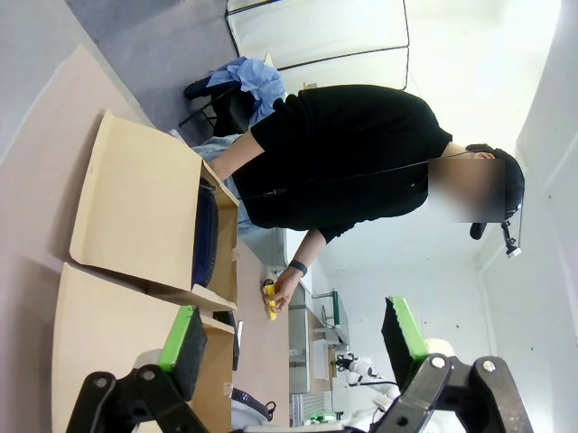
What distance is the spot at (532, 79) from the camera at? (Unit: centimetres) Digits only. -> 226.4
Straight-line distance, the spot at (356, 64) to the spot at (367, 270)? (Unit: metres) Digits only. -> 2.341
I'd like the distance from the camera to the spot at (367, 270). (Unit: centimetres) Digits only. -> 384.7
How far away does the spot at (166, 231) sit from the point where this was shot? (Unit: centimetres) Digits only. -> 45.0
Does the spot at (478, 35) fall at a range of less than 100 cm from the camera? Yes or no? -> No
